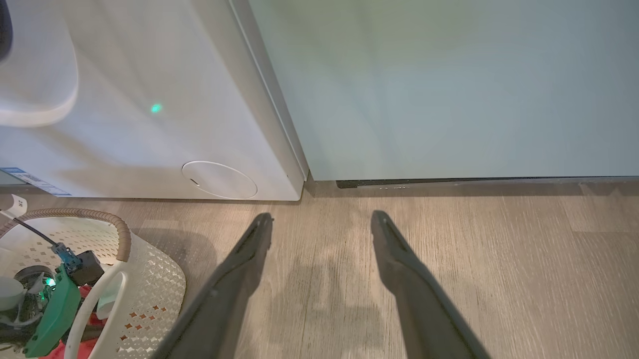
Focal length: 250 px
Along the viewing direction, how far away is the pale teal cabinet at [449, 90]? Tell me briefly.
I'd estimate 19.5 cm.
Would the round white service cap at [219, 180] be more than 22 cm from the camera in this shot? Write 1 for yes and 0 for no.
1
Report the depth value at the washing machine at [150, 124]. Tell me briefly.
Close to 26.4 cm.
which one closer to camera, pixel [407, 299] or pixel [102, 139]? Tell me briefly.
Pixel [407, 299] is closest.
